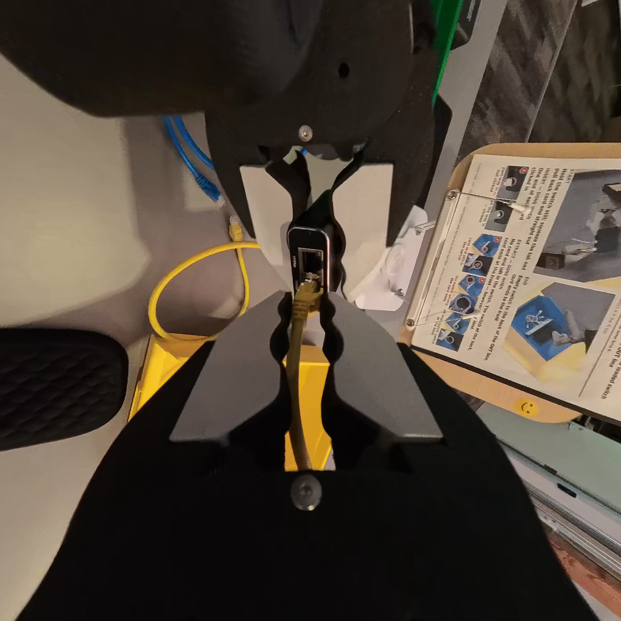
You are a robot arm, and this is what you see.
How far away from the viewer does the point at column 168, row 156 sit? I need it in centimetres.

28.2

How far away from the viewer does the point at column 362, row 73 sit? I need it in centimetres.

8.6

How far away from the viewer does the point at column 394, row 63 sit? I need it in centimetres.

8.2

How far away from the viewer does the point at column 466, row 177 sit? I need it in centimetres.

36.7

